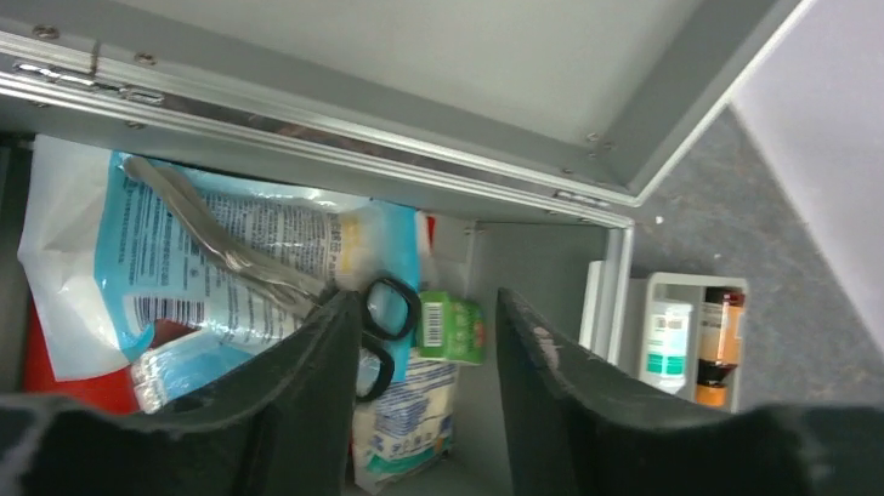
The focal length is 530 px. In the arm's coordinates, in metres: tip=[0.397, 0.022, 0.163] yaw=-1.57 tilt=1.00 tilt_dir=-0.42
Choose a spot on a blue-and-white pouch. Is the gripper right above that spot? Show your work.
Blue-and-white pouch: at (153, 261)
Going straight down, the gripper lands at: (306, 278)
Error right in the image ≈ -0.061 m
Error up in the image ≈ 0.010 m
Image right, in the arm's axes = (cos(yaw), sin(yaw)) = (cos(-1.57), sin(-1.57)) = (0.001, -1.000)
Image up, in the arm's axes = (-sin(yaw), cos(yaw)) = (1.000, 0.001)
Move = error right × image right + error up × image up = -0.061 × (0.001, -1.000) + 0.010 × (1.000, 0.001) = (0.010, 0.061) m
Goal = tip + move = (0.397, 0.022) + (0.010, 0.061) = (0.407, 0.083) m
Length of the move = √(0.010² + 0.061²) = 0.062 m
Lined up (within 0.02 m)? 0.062 ≥ 0.02, so no
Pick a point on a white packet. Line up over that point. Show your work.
White packet: at (409, 423)
Going straight down, the gripper lands at: (306, 278)
Error right in the image ≈ 0.057 m
Error up in the image ≈ -0.079 m
Image right, in the arm's axes = (cos(yaw), sin(yaw)) = (cos(-1.57), sin(-1.57)) = (0.001, -1.000)
Image up, in the arm's axes = (-sin(yaw), cos(yaw)) = (1.000, 0.001)
Move = error right × image right + error up × image up = 0.057 × (0.001, -1.000) + (-0.079) × (1.000, 0.001) = (-0.079, -0.057) m
Goal = tip + move = (0.397, 0.022) + (-0.079, -0.057) = (0.318, -0.035) m
Length of the move = √((-0.079)² + (-0.057)²) = 0.097 m
Lined up before the move (within 0.02 m)? 0.097 ≥ 0.02, so no
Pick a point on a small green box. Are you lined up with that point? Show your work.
Small green box: at (454, 325)
Going straight down, the gripper lands at: (306, 278)
Error right in the image ≈ 0.079 m
Error up in the image ≈ -0.028 m
Image right, in the arm's axes = (cos(yaw), sin(yaw)) = (cos(-1.57), sin(-1.57)) = (0.001, -1.000)
Image up, in the arm's axes = (-sin(yaw), cos(yaw)) = (1.000, 0.001)
Move = error right × image right + error up × image up = 0.079 × (0.001, -1.000) + (-0.028) × (1.000, 0.001) = (-0.028, -0.079) m
Goal = tip + move = (0.397, 0.022) + (-0.028, -0.079) = (0.369, -0.057) m
Length of the move = √((-0.028)² + (-0.079)²) = 0.084 m
Lined up (within 0.02 m)? 0.084 ≥ 0.02, so no
